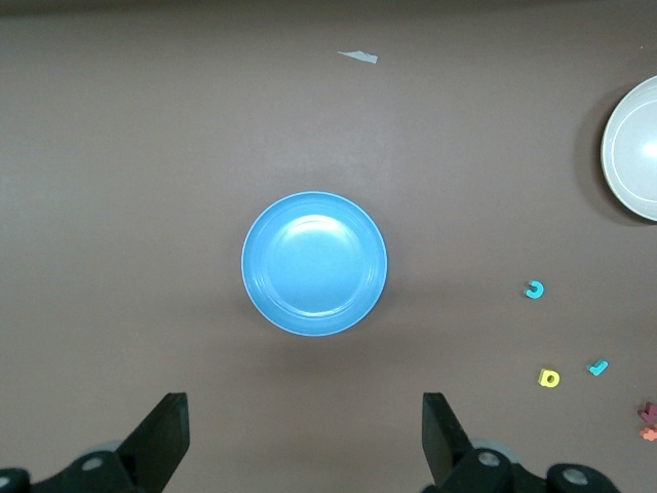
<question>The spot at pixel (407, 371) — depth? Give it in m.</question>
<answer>0.576 metres.</answer>
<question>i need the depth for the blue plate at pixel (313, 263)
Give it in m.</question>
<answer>0.559 metres.</answer>
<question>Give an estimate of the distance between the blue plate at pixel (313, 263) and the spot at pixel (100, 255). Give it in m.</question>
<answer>Roughly 0.308 metres.</answer>
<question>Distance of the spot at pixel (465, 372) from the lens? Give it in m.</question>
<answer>I'd estimate 0.576 metres.</answer>
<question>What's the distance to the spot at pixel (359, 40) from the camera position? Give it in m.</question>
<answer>It's roughly 0.539 metres from the lens.</answer>
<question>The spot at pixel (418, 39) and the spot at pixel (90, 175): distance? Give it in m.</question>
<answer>They're about 0.493 metres apart.</answer>
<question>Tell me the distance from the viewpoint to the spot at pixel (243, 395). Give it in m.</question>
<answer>Estimated at 0.582 metres.</answer>
